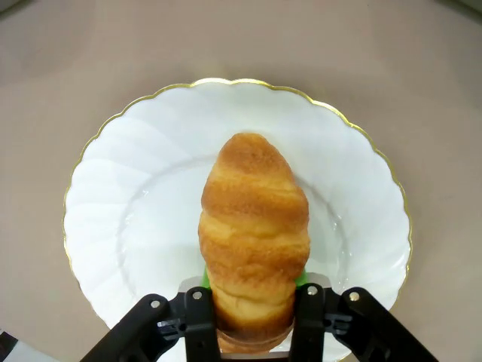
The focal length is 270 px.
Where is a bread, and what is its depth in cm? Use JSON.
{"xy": [255, 225], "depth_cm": 10.3}
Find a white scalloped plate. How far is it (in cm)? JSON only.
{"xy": [136, 203], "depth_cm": 14.4}
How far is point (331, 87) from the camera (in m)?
0.129
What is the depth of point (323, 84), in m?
0.129
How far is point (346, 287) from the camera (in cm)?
15.0
